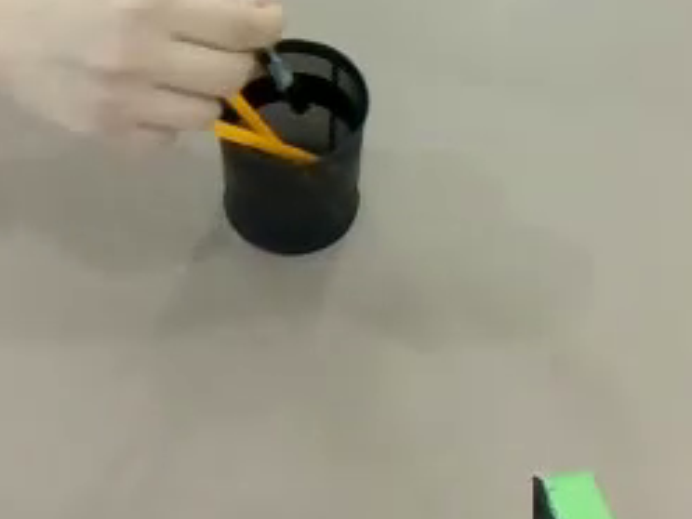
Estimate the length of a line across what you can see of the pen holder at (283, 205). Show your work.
Physical span ≈ 12.2 cm
Opposite edges: (283, 253), (302, 42)
Span in the image = √((302 - 283)² + (253 - 42)²) = 212 px
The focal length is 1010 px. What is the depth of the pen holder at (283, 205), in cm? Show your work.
Depth = focal length × physical span / span in the image = 1010 × 12.2 / 212 = 58.1 cm
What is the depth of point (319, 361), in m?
0.565
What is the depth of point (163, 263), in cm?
59.7
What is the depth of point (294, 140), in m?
0.588
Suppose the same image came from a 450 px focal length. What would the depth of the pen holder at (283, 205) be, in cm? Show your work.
Depth = focal length × physical span / span in the image = 450 × 12.2 / 212 = 25.9 cm
